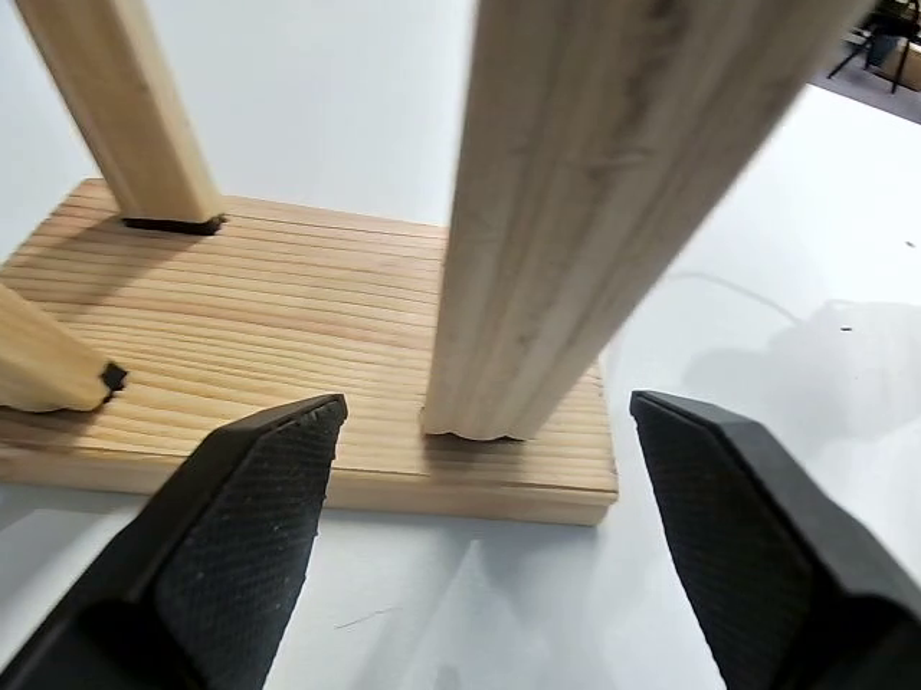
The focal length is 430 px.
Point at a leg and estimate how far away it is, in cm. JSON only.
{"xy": [101, 51], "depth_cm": 14.2}
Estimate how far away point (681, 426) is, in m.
0.077
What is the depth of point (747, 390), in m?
0.209
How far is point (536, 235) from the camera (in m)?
0.075
